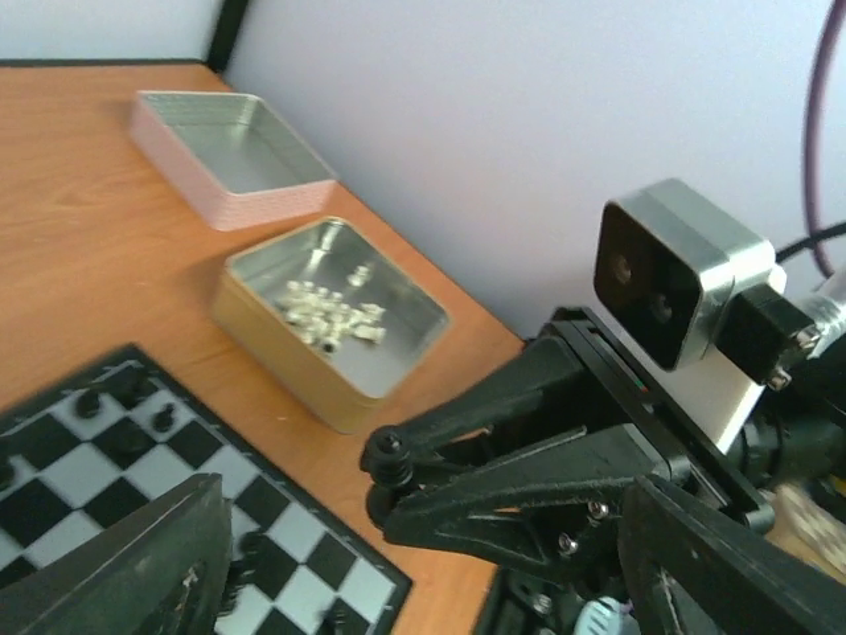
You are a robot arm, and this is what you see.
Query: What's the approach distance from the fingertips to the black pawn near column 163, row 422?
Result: 0.223 m
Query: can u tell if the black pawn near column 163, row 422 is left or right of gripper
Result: left
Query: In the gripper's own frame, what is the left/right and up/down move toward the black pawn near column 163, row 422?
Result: 0.183 m to the left / 0.146 m down
